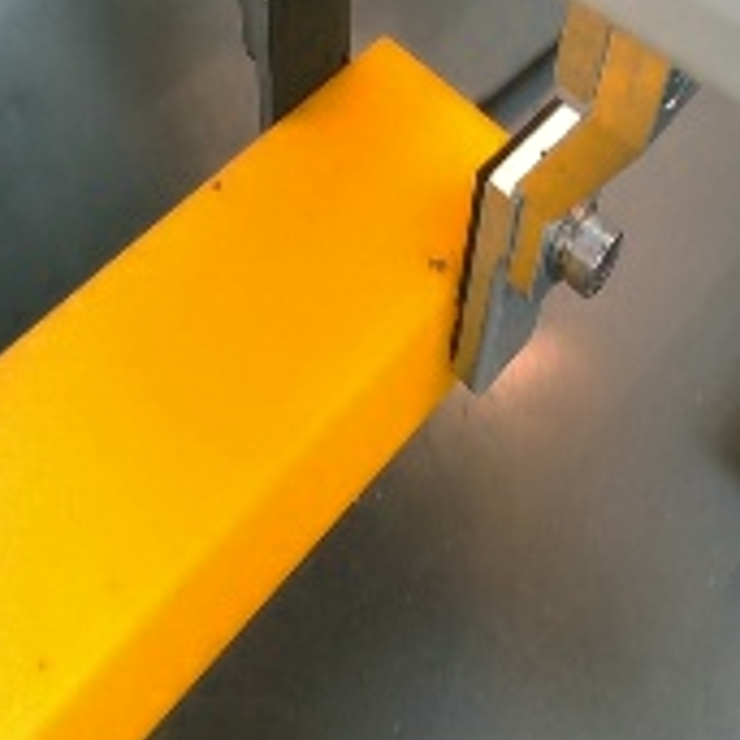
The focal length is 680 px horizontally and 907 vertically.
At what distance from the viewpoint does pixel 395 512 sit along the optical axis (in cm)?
18.5

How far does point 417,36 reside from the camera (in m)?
0.239

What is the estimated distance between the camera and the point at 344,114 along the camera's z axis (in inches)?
5.33

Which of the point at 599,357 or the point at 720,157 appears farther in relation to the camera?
the point at 720,157

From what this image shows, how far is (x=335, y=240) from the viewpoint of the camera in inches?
4.79

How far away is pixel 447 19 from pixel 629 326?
104mm

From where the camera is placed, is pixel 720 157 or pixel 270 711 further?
pixel 720 157

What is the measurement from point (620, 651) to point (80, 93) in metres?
0.181

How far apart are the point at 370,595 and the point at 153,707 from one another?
7.8 centimetres

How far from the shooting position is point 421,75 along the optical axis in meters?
0.142

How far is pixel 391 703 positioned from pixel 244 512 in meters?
0.078

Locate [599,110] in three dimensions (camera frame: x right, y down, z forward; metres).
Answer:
(0.033, -0.028, 0.099)

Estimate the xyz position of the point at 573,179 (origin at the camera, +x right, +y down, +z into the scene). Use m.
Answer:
(0.030, -0.021, 0.101)

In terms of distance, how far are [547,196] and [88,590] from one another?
79 millimetres

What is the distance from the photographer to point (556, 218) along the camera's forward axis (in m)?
0.101

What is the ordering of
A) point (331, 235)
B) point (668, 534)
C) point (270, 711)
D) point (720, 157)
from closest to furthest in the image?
point (331, 235)
point (270, 711)
point (668, 534)
point (720, 157)

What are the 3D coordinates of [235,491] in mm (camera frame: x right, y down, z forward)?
(-20, 14, 101)

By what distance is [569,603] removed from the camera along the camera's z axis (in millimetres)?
173

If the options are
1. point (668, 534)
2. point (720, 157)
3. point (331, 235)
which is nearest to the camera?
point (331, 235)

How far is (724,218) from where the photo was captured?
0.234 metres

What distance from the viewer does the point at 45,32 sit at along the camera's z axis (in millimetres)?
182

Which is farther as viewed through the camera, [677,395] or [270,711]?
[677,395]
